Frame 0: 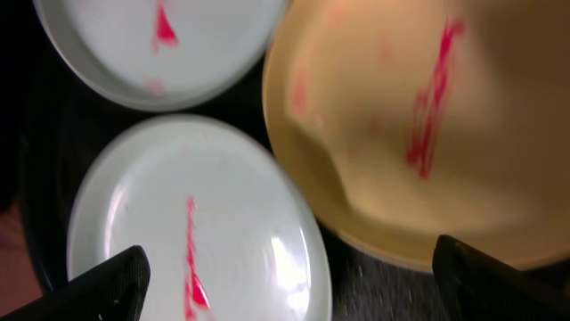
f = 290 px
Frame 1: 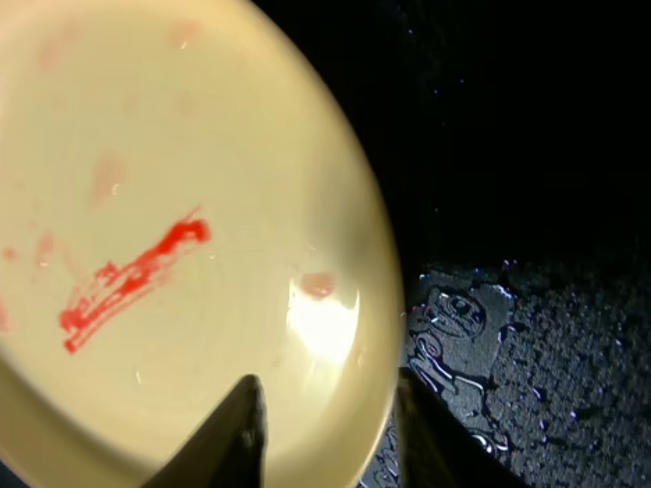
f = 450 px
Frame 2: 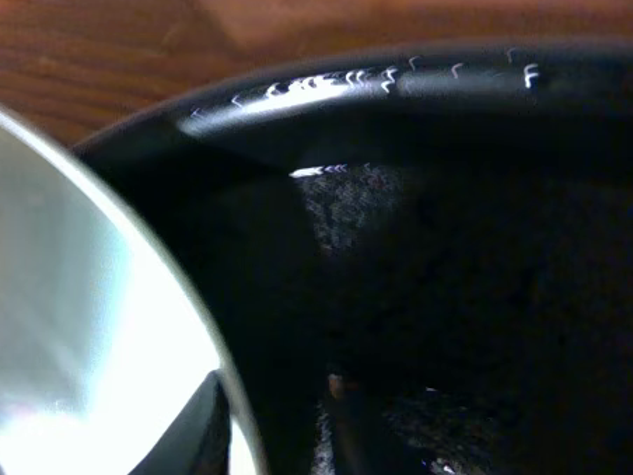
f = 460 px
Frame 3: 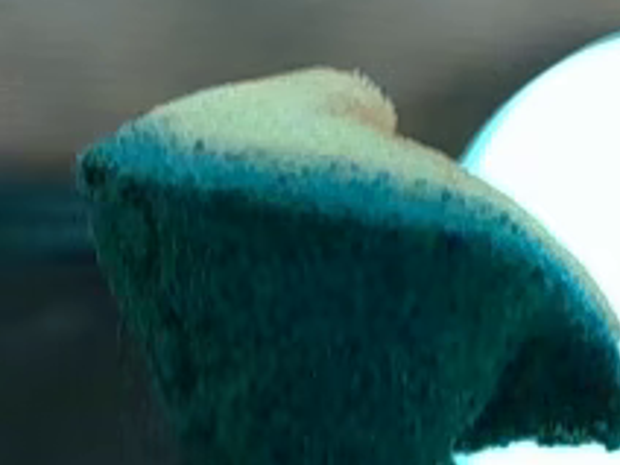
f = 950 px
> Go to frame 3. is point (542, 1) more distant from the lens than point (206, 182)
yes
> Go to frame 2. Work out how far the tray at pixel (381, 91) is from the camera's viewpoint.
The tray at pixel (381, 91) sits about 80 mm away.
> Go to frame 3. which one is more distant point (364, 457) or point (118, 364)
Point (118, 364) is further away.
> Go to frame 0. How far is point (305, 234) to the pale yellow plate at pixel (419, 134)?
roughly 83 mm
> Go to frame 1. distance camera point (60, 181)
It's about 144 mm away.
